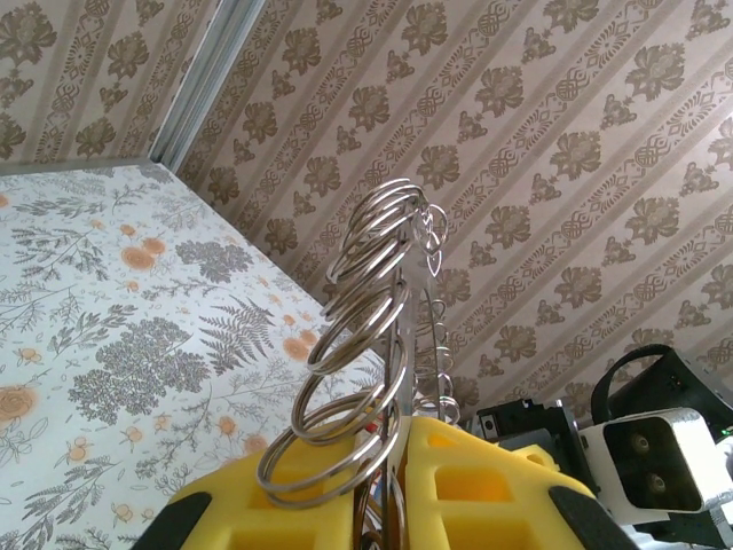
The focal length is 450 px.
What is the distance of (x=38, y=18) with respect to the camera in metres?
0.483

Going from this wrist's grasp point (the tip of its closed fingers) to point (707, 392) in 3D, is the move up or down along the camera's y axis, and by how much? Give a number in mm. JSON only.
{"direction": "down", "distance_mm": 36}

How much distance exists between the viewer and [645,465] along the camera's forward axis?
214 mm

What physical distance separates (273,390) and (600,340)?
50.2 cm

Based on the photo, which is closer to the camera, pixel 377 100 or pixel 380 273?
pixel 380 273

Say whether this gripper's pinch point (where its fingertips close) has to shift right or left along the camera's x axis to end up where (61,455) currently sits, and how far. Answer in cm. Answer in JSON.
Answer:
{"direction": "left", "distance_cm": 25.2}

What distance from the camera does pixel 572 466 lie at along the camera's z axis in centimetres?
24.4

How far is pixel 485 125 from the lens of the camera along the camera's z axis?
65.5cm

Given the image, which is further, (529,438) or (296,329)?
(296,329)

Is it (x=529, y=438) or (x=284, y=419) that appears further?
(x=284, y=419)

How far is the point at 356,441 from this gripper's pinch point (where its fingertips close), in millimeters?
17

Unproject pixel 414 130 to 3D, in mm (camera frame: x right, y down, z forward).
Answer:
(67, -224, 686)

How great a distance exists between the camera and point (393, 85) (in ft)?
2.218

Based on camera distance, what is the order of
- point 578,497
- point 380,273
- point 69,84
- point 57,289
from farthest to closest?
point 69,84 → point 57,289 → point 380,273 → point 578,497

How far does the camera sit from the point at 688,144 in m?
0.589

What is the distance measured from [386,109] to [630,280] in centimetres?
44.8

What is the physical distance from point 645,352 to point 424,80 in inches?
19.91

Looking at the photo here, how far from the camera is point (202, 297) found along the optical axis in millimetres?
591

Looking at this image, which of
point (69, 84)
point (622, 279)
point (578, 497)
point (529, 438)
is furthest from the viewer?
point (622, 279)

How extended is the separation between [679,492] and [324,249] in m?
0.645

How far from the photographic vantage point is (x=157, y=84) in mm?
695

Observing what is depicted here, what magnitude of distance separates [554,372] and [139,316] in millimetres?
619

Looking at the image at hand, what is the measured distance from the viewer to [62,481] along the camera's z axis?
34.4 centimetres

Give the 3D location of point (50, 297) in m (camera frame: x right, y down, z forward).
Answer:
(-0.328, 0.022, 0.454)

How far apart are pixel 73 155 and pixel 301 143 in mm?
340

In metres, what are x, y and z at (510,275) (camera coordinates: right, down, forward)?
(0.221, 0.000, 0.705)

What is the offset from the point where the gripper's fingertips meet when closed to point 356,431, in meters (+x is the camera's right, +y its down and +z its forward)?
(-0.004, -0.007, -0.014)
